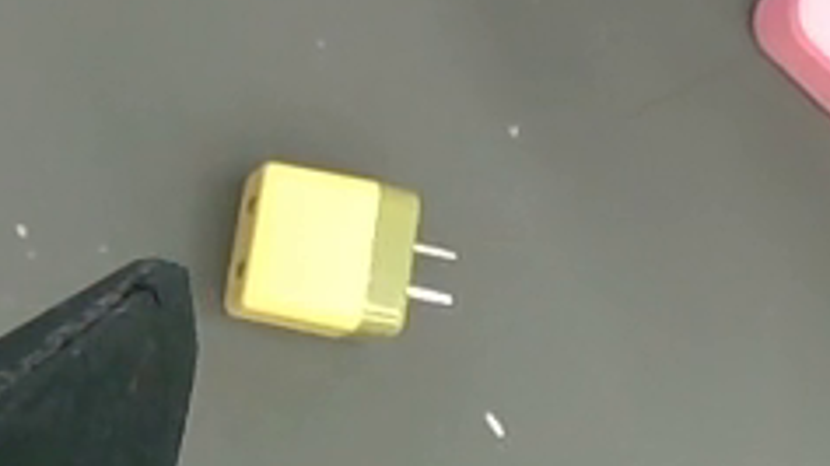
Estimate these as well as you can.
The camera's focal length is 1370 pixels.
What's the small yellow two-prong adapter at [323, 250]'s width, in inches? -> Maybe 1.9 inches.
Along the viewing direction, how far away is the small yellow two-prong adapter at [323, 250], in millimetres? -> It's 362 millimetres away.
